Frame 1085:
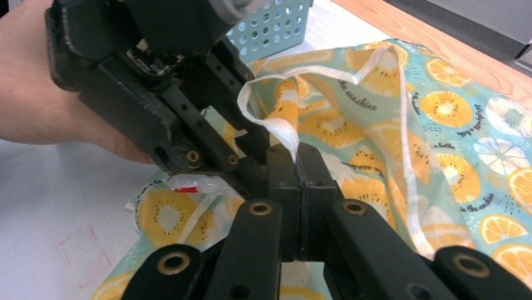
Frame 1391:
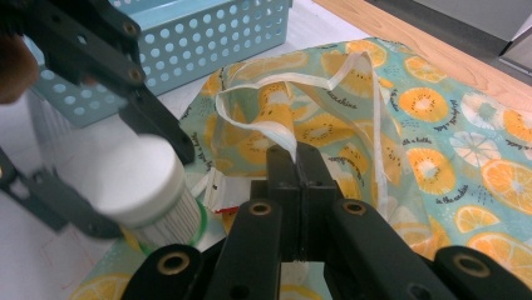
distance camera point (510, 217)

roughly 211 millimetres

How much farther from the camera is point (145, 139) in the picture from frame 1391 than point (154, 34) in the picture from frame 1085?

23 millimetres

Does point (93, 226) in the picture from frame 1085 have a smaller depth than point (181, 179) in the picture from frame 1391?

no

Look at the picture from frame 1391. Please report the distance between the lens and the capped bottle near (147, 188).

roughly 105 millimetres

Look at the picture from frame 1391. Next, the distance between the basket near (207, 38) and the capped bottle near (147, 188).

roughly 223 millimetres

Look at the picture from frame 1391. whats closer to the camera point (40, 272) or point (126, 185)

point (126, 185)

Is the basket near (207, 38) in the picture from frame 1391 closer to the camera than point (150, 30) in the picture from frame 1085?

no

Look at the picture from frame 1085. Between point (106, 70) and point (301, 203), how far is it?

roughly 84 millimetres

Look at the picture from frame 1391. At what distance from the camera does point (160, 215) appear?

roughly 108 millimetres

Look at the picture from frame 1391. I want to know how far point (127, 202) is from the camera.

roughly 102 millimetres

